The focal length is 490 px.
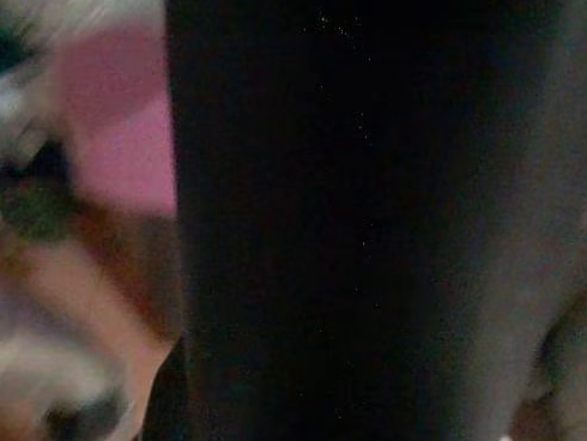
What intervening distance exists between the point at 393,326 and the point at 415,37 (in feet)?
0.096

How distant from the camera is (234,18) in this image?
0.048 m

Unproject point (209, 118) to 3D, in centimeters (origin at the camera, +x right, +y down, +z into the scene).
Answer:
(-0.9, -1.1, 5.2)

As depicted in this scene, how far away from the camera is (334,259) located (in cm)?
5.2

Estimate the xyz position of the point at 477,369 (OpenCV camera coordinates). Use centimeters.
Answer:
(2.1, 1.7, 5.6)

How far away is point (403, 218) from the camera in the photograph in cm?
5.0

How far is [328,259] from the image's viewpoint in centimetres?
5.2

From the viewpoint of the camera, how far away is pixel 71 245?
2.595 feet

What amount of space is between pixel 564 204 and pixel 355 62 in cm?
2.8

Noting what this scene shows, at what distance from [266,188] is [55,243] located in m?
0.847

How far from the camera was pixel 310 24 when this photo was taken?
1.81 inches

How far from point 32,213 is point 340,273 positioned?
842 mm

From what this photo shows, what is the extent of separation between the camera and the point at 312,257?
0.052 metres

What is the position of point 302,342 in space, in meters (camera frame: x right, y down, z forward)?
(0.001, 0.014, 0.054)

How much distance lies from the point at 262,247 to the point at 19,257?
36.15 inches

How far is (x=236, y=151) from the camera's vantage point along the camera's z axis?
52 mm

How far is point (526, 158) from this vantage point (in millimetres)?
51
